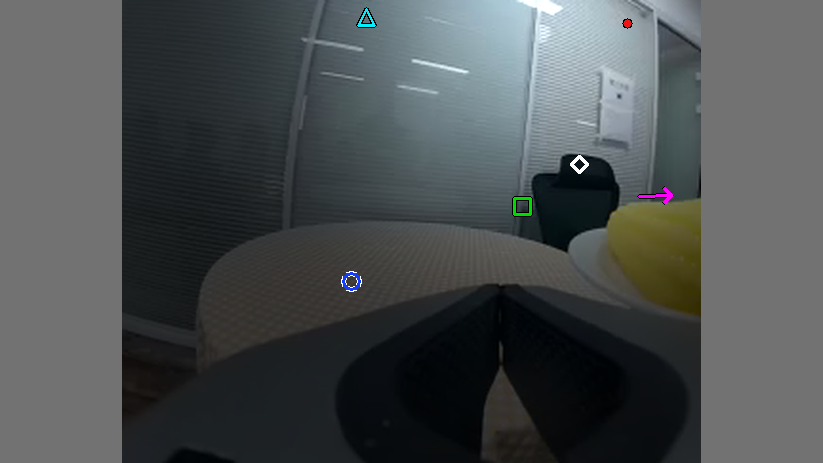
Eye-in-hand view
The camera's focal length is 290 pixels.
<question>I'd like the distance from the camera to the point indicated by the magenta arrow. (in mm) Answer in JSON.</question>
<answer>{"value_mm": 1825}</answer>
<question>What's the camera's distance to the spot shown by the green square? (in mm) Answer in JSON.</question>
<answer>{"value_mm": 1407}</answer>
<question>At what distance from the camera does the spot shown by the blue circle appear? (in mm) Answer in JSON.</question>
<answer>{"value_mm": 658}</answer>
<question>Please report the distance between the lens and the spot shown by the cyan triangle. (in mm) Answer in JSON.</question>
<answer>{"value_mm": 1040}</answer>
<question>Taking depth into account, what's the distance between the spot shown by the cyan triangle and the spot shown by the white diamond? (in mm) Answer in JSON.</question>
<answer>{"value_mm": 1210}</answer>
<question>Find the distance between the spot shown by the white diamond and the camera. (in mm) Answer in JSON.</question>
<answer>{"value_mm": 1190}</answer>
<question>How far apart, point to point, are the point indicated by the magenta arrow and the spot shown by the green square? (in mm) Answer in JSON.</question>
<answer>{"value_mm": 1665}</answer>
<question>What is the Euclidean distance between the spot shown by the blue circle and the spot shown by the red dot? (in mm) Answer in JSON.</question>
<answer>{"value_mm": 2159}</answer>
